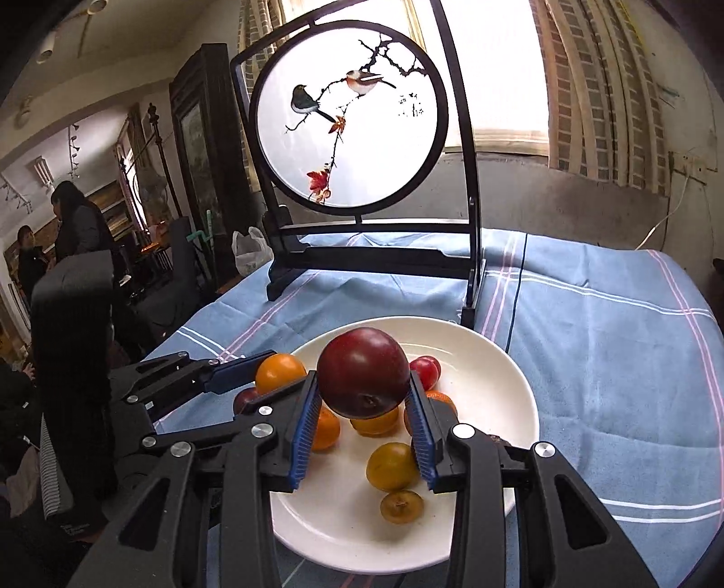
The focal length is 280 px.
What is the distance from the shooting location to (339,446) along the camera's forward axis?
0.726 feet

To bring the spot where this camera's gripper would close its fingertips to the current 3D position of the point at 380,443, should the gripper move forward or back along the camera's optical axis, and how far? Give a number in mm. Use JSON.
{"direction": "forward", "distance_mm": 88}

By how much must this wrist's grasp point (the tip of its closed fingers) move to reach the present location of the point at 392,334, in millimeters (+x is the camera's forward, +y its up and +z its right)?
(178, 7, 30)

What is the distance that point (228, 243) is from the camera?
1474mm

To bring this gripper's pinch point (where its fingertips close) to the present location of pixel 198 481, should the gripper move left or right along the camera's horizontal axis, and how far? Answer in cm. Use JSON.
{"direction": "left", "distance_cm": 4.8}

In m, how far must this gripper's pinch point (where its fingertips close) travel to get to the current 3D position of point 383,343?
0.033

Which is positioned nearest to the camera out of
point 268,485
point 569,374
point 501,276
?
point 268,485

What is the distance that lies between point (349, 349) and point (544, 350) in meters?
0.261

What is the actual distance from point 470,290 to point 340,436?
0.722 ft

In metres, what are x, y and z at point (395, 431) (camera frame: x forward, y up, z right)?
(0.224, -0.107, 0.027)

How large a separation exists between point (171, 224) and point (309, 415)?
88.20 inches

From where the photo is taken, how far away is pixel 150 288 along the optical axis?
8.937 feet

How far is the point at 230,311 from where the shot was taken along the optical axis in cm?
46.0

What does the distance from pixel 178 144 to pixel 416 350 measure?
2.015 m

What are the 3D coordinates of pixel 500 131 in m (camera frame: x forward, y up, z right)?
(0.750, 0.620, 0.481)

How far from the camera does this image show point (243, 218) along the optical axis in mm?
1433

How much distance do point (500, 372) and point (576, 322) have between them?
16.0 centimetres

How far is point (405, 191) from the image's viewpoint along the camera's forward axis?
341 millimetres

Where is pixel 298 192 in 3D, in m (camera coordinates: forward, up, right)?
(0.401, 0.181, -0.102)

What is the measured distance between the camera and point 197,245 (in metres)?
1.733

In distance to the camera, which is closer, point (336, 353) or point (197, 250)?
point (336, 353)

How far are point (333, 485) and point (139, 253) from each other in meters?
3.875

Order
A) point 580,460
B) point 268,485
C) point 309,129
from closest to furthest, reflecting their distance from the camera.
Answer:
point 268,485
point 580,460
point 309,129

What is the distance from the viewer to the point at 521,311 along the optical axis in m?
0.323

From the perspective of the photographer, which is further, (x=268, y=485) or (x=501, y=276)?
(x=501, y=276)

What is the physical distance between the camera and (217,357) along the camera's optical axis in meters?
0.365

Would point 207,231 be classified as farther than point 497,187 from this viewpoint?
Yes
